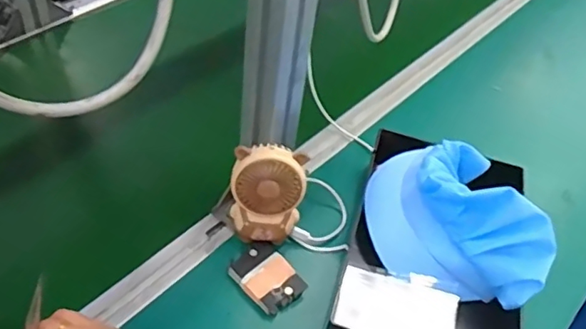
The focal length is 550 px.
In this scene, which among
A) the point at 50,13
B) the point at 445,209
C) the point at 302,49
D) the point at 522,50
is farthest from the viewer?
the point at 522,50

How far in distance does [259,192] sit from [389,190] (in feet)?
0.502

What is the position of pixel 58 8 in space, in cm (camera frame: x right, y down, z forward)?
(-37.3, -24.6, 87.0)

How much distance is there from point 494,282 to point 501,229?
0.165 ft

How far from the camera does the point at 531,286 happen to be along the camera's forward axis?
0.504 m

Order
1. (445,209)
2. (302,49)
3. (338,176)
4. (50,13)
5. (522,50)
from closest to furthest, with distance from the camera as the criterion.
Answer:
(302,49), (445,209), (338,176), (50,13), (522,50)

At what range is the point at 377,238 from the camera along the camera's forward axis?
22.37 inches

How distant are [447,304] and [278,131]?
0.235m

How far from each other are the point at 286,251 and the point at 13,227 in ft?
1.104

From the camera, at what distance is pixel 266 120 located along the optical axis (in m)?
0.533

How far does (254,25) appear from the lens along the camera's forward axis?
1.559ft

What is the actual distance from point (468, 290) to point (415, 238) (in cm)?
7.1

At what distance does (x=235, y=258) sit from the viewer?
55.1 cm

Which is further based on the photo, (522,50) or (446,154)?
(522,50)

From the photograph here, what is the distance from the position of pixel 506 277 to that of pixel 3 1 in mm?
791

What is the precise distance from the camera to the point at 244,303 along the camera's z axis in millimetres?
518

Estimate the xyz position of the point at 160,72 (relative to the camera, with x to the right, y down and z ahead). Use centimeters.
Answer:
(-20.2, -13.8, 83.3)

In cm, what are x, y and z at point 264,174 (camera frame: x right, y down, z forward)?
(-2.7, 1.0, 51.3)

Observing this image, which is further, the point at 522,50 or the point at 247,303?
the point at 522,50

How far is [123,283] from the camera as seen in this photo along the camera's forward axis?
0.516 meters

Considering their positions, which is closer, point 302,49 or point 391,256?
point 302,49

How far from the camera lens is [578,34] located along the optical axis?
1.015 m

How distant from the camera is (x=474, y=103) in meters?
0.847
